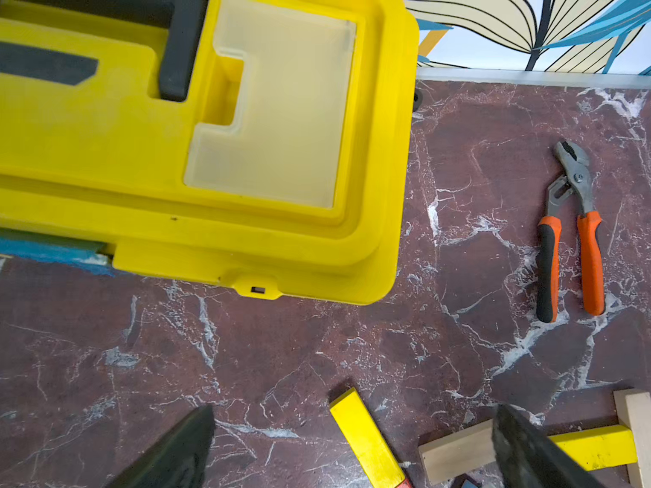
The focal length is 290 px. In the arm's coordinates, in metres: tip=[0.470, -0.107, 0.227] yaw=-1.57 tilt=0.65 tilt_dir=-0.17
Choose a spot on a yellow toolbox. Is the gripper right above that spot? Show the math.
Yellow toolbox: at (120, 154)
Spot straight below the gripper: (326, 344)
Gap right in the picture ~ -0.100 m
Gap up in the picture ~ 0.098 m
Picture right, in the arm's axes = (cos(yaw), sin(yaw)) = (cos(-1.57), sin(-1.57)) = (0.001, -1.000)
Picture up, in the arm's axes = (-sin(yaw), cos(yaw)) = (1.000, 0.001)
Move = gap right * picture right + gap up * picture up = -0.100 * (0.001, -1.000) + 0.098 * (1.000, 0.001) = (0.098, 0.100) m
New position = tip + move = (0.470, -0.107) + (0.098, 0.100) = (0.568, -0.007) m
Distance to move = sqrt(0.098**2 + 0.100**2) = 0.140 m
Lined up (within 0.02 m)? 0.140 >= 0.02, so no
